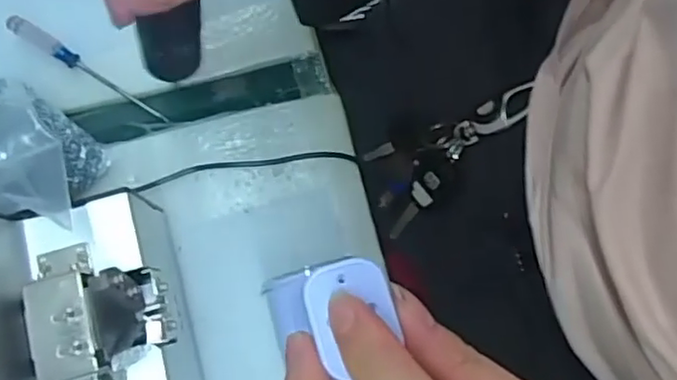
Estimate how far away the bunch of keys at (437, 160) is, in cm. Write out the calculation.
Edges: (362, 166), (532, 90)
Real size parallel to the image plane ≈ 14.2 cm
Size in pixels = sqrt((532 - 362)^2 + (166 - 90)^2) = 186 px
Focal length ≈ 620 px
Depth = focal length * real size / size in pixels = 620 * 14.2 / 186 = 47.3 cm
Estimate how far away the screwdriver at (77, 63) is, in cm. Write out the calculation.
Edges: (7, 18), (170, 123)
Real size parallel to the image plane ≈ 12.3 cm
Size in pixels = sqrt((170 - 7)^2 + (123 - 18)^2) = 194 px
Depth = focal length * real size / size in pixels = 620 * 12.3 / 194 = 39.3 cm
